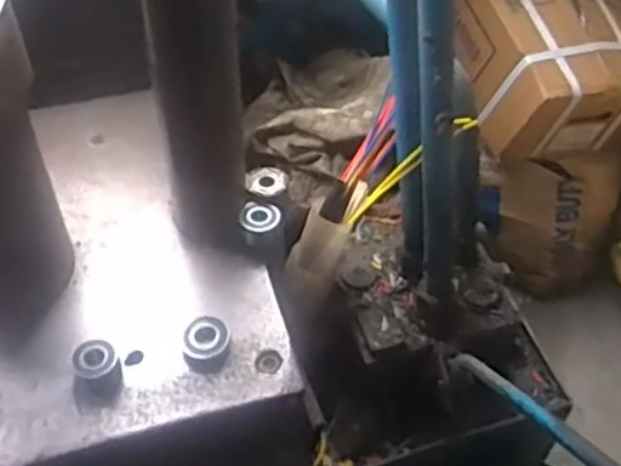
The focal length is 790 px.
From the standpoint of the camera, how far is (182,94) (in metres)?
0.59

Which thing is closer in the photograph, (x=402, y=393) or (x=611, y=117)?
(x=402, y=393)

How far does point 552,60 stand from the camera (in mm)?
1014

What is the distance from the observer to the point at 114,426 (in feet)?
1.95

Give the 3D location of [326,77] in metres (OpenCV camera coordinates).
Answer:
(0.022, -0.208, 1.046)

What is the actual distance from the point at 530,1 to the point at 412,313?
0.55m

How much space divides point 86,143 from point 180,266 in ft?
0.59

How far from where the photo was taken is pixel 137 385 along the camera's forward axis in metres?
0.61

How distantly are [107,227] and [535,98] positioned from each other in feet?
1.88

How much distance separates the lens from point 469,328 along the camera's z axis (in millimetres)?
747

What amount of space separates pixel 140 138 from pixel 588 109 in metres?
0.61

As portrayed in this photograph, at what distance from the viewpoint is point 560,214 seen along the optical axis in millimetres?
1137

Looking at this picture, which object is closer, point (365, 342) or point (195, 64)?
point (195, 64)

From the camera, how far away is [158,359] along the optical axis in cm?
63.2

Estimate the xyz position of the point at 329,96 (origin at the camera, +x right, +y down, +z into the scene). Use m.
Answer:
(0.025, -0.180, 1.033)

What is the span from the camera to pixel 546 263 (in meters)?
1.19

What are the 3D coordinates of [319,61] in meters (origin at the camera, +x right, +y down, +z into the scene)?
(0.013, -0.235, 1.070)

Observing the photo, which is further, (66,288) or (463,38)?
(463,38)

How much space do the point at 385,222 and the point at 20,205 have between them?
385 mm

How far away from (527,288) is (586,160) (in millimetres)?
215

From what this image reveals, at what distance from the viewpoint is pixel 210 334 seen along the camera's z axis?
24.83 inches

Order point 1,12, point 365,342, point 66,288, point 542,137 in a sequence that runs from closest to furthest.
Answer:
point 1,12 → point 66,288 → point 365,342 → point 542,137

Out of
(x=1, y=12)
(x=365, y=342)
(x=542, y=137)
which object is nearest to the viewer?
(x=1, y=12)
